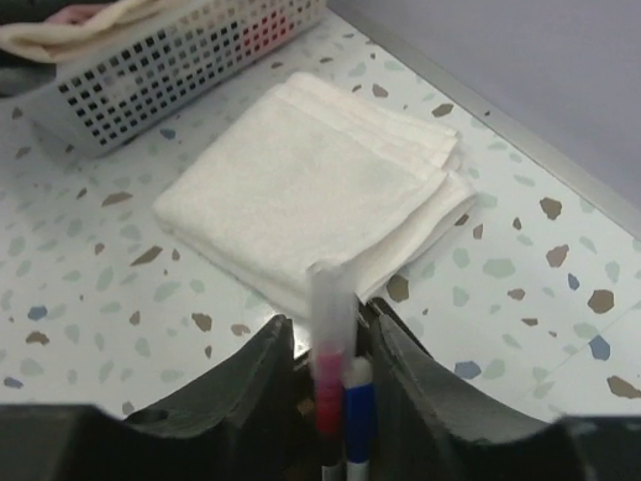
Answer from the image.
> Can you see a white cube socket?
No
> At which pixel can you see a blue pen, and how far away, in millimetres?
(357, 391), 138 mm
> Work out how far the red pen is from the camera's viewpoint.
The red pen has a depth from the camera of 141 mm.
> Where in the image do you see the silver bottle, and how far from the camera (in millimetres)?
I can't tell, because I don't see any silver bottle.
